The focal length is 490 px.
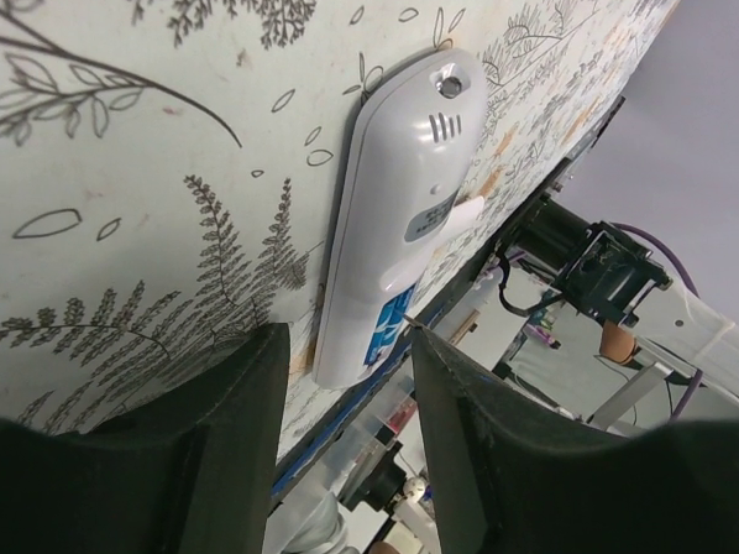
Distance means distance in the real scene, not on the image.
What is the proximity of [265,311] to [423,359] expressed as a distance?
4.6 cm

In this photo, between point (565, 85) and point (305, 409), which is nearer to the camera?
point (305, 409)

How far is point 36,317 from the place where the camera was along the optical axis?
69 mm

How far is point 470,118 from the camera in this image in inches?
4.61

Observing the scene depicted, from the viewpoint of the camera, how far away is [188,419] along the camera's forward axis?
75 millimetres

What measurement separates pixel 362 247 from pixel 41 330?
8.1 centimetres

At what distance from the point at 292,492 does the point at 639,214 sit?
0.662m

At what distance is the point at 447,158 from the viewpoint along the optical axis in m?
0.117

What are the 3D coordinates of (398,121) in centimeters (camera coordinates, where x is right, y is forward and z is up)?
(0.6, 10.7, 3.4)

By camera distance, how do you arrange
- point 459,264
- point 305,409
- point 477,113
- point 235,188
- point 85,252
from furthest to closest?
point 459,264, point 305,409, point 477,113, point 235,188, point 85,252

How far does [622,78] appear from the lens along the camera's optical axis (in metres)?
0.539

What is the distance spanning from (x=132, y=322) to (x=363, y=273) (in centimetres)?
7.0

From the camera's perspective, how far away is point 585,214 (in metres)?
0.813

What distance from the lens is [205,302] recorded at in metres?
0.106

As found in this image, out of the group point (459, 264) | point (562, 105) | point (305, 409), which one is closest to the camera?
point (305, 409)

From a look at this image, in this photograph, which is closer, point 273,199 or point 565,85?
point 273,199

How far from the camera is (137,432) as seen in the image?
0.220 feet

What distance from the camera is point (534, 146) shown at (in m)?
0.341

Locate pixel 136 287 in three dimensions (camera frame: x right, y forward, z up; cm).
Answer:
(-4.1, 8.4, -0.2)

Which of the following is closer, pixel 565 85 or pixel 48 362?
pixel 48 362

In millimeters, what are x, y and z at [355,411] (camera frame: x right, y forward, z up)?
(-12, 391, -108)

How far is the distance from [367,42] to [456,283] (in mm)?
369

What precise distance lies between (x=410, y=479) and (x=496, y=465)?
3.852 ft
